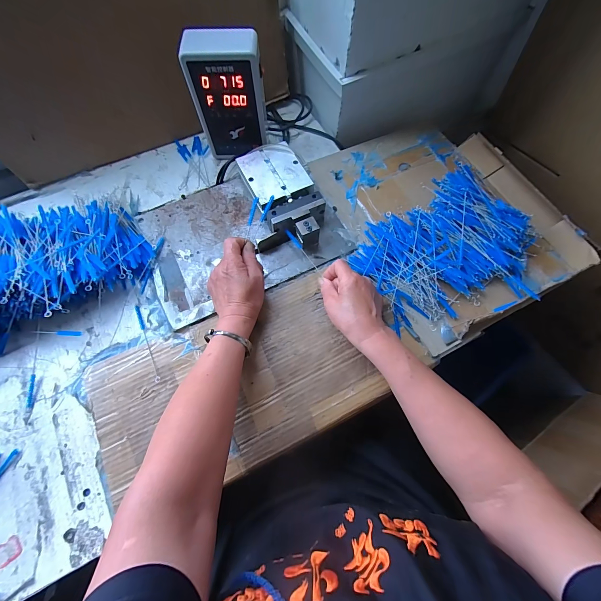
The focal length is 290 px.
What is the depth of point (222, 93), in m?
0.447
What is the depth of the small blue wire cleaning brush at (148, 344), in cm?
42.6
